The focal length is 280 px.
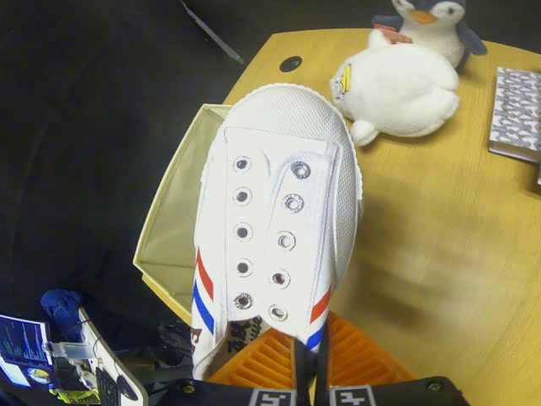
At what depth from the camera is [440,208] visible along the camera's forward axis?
0.308 m

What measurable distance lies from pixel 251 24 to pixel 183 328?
1360 mm

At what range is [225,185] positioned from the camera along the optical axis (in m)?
0.118

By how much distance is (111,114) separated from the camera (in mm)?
749

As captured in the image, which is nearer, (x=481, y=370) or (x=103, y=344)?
(x=481, y=370)

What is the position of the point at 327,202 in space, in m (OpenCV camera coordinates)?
(0.023, 0.000, 0.108)

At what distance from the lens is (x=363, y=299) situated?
332 mm

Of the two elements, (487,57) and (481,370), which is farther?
(487,57)

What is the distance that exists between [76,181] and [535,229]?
3.670ft

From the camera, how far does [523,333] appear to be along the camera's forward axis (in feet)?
0.629

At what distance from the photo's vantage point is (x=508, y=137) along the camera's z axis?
237 mm

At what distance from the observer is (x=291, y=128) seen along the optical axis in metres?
0.113

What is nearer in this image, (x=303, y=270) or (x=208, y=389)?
(x=208, y=389)

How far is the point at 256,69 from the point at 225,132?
2.021ft

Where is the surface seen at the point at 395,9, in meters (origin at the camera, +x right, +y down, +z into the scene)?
(0.234, -0.467, 0.391)

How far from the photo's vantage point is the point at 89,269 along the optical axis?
88.3cm

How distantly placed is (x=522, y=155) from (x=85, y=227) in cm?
116.3

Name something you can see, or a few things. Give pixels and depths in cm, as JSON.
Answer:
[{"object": "white shoe", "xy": [275, 219], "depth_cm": 11.2}, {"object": "bench", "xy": [506, 288], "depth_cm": 22.9}, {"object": "pale fabric box", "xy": [173, 229], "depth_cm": 39.2}]
